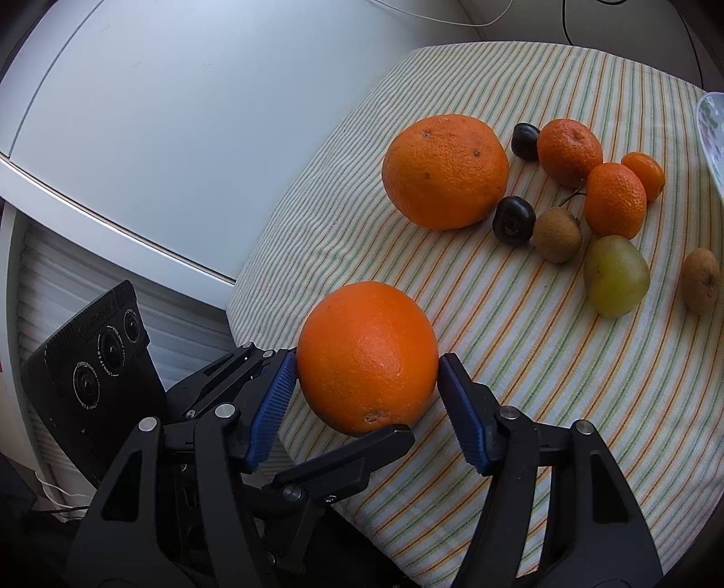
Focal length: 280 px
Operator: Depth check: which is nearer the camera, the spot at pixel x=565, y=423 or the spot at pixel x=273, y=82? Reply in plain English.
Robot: The spot at pixel x=565, y=423 is closer.
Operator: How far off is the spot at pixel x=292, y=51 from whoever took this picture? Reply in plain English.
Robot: I'd say 230mm.
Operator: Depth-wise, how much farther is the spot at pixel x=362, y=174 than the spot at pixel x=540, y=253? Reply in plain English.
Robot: Looks like 123mm.
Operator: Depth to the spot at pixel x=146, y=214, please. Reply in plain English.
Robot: 231mm from the camera.
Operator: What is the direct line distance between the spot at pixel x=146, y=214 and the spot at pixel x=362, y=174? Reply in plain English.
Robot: My estimate is 238mm.
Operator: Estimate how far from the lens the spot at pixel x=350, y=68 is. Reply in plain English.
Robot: I'd estimate 277mm.
